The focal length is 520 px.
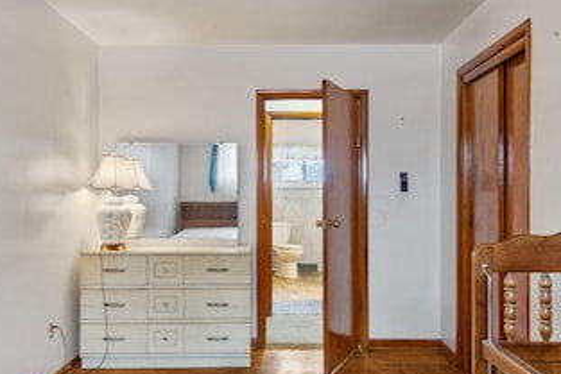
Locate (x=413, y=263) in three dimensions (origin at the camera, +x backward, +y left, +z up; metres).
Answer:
(-3.84, -0.98, -0.58)

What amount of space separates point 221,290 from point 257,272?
1.77ft

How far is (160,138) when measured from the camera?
3.86m

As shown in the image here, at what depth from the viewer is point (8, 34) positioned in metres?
2.58

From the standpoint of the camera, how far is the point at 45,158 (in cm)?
298

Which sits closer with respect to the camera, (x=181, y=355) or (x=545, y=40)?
(x=545, y=40)

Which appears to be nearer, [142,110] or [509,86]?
[509,86]

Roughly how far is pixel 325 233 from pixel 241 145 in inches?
39.2

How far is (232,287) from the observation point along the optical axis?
11.0ft

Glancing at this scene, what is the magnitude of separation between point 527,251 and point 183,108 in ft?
9.93

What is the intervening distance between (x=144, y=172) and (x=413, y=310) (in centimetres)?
223

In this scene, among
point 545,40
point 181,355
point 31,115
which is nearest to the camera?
point 545,40

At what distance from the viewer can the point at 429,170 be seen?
3860 millimetres

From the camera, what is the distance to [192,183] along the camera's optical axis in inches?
151

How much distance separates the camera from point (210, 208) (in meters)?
3.84

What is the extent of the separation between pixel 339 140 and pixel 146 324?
1.76 meters

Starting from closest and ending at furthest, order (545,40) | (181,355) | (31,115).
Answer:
1. (545,40)
2. (31,115)
3. (181,355)

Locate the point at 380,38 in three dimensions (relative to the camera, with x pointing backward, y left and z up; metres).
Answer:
(-3.70, -0.70, 1.03)

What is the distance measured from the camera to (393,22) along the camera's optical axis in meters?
3.35

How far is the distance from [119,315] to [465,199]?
2.37 m

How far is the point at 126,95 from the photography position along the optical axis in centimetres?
385

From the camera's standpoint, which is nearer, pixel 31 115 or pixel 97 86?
pixel 31 115

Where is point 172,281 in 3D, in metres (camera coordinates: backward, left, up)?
(-3.35, 0.70, -0.63)
